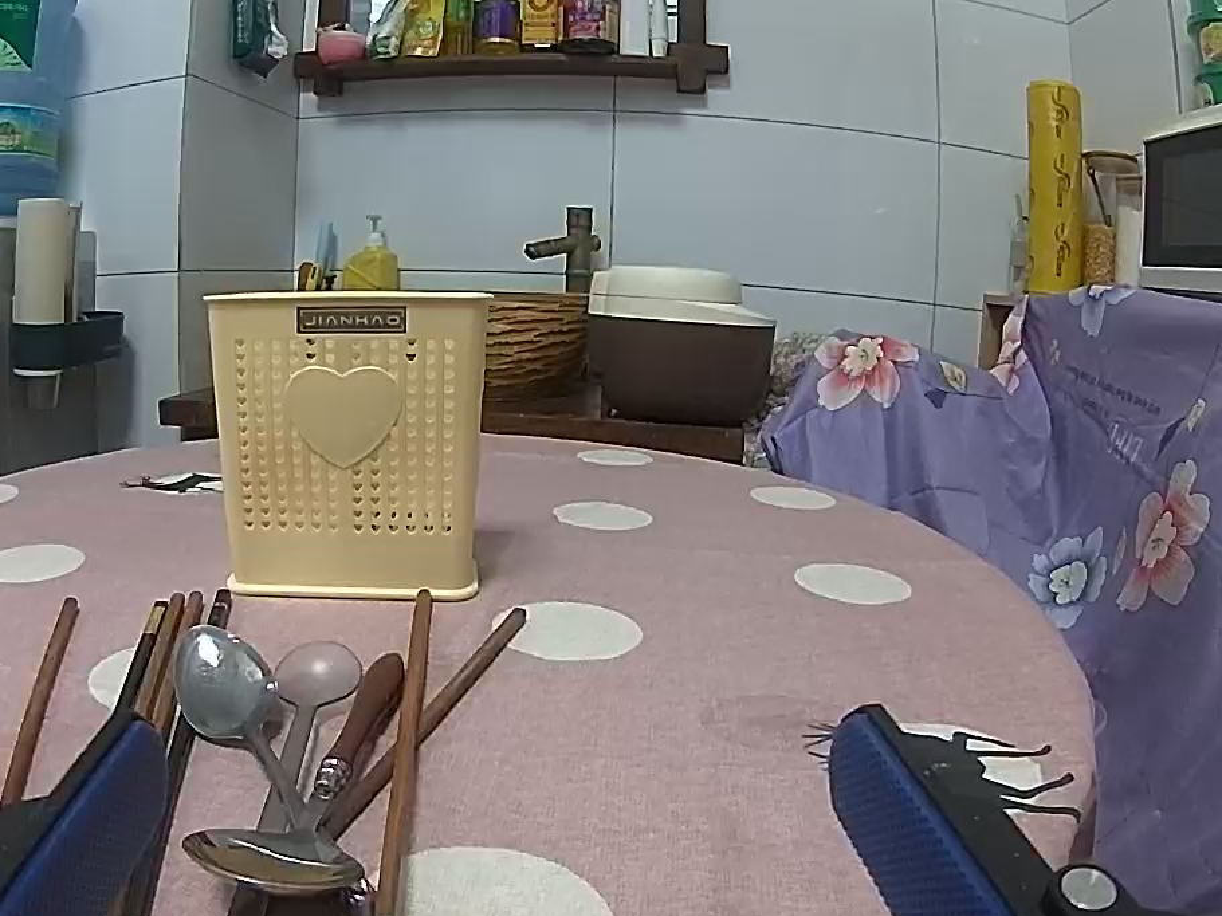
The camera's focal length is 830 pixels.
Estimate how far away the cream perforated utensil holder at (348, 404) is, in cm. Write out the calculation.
True size: about 13.0 cm
Edge pixels: (220, 445), (479, 445)
Size in the image = 479 - 220 = 259 px
Distance from the camera = focal length * true size / size in the image = 830 * 13.0 / 259 = 41.7 cm
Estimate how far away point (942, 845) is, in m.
0.075
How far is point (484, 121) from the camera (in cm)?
137.9
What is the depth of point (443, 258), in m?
1.448
